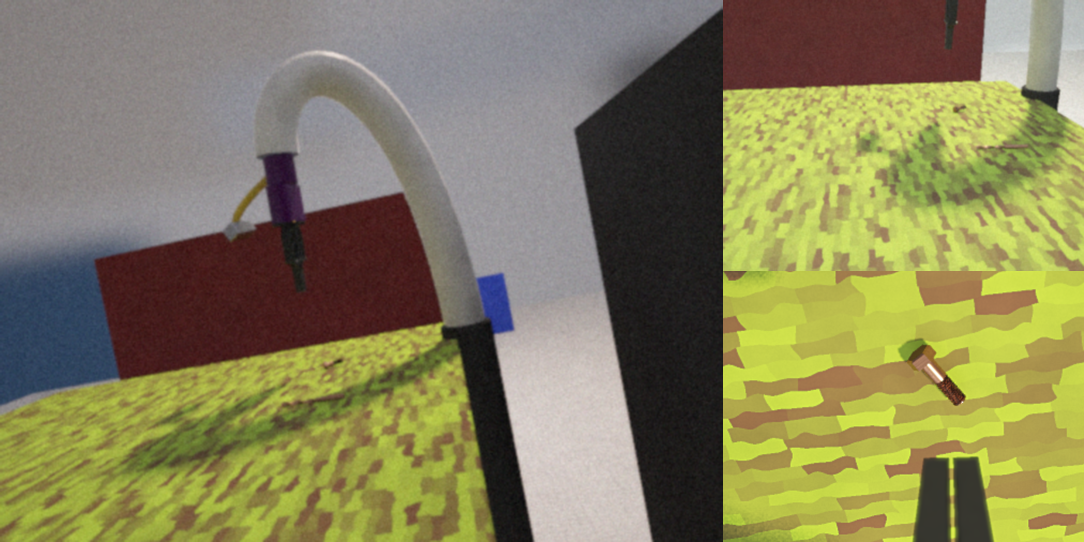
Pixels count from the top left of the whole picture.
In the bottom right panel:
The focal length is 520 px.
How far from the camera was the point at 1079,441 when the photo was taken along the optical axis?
0.277 meters

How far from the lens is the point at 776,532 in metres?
0.313

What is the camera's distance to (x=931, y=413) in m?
0.273

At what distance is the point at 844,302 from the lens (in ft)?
0.810

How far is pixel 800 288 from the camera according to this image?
245 mm

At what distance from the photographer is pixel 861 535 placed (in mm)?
312

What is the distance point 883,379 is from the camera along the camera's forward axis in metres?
0.264

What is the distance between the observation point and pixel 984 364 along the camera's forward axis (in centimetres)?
25.8
